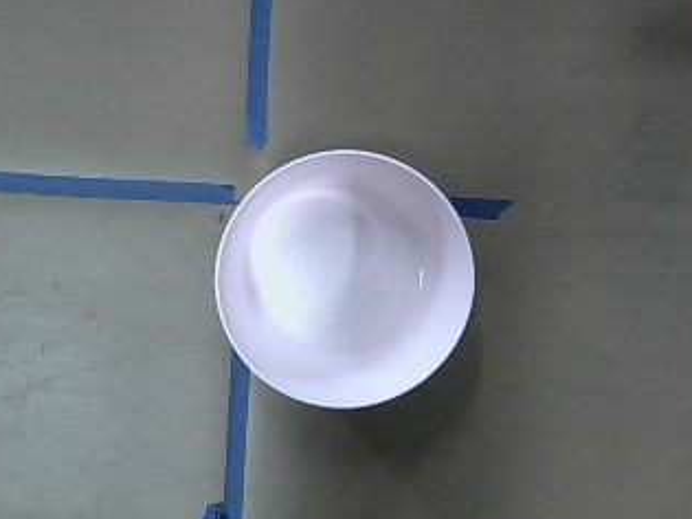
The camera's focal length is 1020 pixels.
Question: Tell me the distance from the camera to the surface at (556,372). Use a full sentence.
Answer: The range from the camera to the surface at (556,372) is 526 mm.

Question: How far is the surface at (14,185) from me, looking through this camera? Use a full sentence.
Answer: The range from the camera to the surface at (14,185) is 495 mm.

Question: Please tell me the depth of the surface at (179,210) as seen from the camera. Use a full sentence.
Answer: Along the camera's viewing axis, the surface at (179,210) is 503 mm out.

